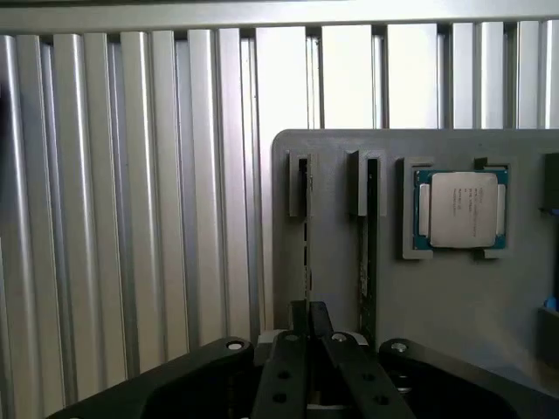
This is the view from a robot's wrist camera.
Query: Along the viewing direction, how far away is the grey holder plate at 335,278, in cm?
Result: About 20.5 centimeters
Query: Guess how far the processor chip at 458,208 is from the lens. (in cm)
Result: About 18.9 centimeters
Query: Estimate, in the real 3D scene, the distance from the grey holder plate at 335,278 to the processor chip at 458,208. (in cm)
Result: About 8.0 centimeters
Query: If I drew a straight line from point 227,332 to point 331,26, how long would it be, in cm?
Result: About 19.8 centimeters
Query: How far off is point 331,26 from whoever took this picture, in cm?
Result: About 20.6 centimeters
